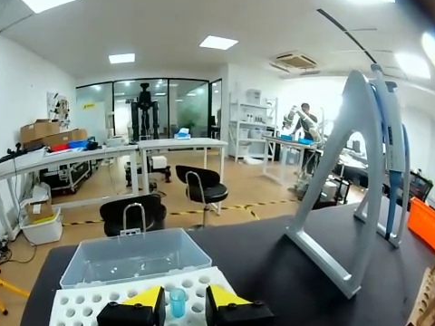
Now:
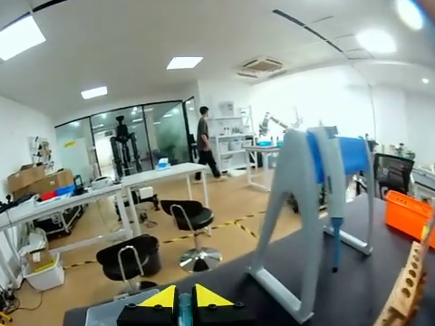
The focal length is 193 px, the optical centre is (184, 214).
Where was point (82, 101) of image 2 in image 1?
[107, 66]
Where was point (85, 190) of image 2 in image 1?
[99, 146]
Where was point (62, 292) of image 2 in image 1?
hidden
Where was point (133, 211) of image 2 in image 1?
[145, 177]
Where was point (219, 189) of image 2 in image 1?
[233, 173]
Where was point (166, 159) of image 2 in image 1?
[187, 130]
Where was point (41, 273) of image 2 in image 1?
[38, 226]
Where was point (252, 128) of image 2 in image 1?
[275, 120]
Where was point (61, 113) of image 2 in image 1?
[84, 74]
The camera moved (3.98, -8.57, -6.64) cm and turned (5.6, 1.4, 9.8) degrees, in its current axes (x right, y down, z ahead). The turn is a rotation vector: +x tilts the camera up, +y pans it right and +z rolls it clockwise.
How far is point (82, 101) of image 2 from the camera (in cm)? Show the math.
In image 1: (107, 66)
Lens distortion: too large to triangulate
Depth ≈ 385.2 cm
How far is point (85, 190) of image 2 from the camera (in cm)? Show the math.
In image 1: (99, 146)
Lens distortion: too large to triangulate
Depth ≈ 154.9 cm
